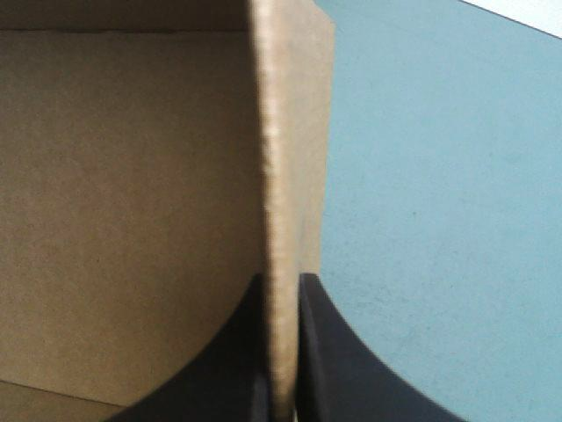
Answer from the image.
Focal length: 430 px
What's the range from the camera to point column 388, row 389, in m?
0.069 metres.
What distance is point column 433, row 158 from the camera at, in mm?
Its depth is about 369 millimetres.
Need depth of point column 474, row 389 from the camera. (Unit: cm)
About 32.3 centimetres from the camera.
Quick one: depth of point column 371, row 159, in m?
0.365 metres.
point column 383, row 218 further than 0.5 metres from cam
nope
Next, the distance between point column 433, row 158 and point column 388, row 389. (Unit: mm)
Around 326 millimetres, point to point.
